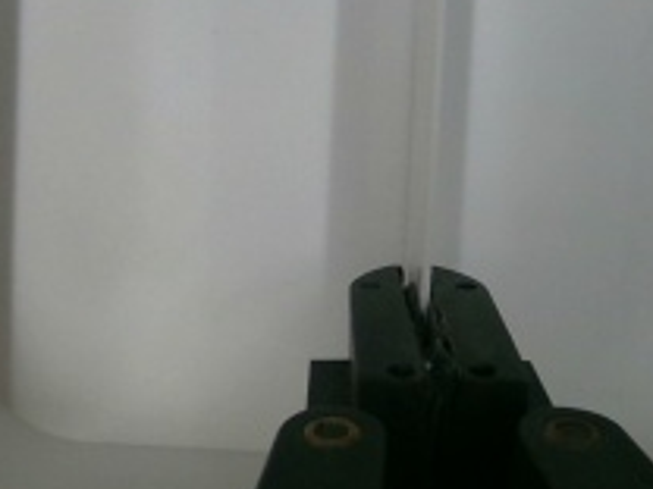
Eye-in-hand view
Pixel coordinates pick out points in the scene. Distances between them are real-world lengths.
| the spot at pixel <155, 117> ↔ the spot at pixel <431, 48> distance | 2.6 inches |
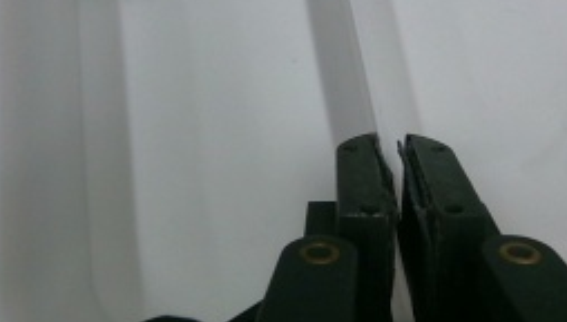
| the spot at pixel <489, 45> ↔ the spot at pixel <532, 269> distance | 5.7 inches |
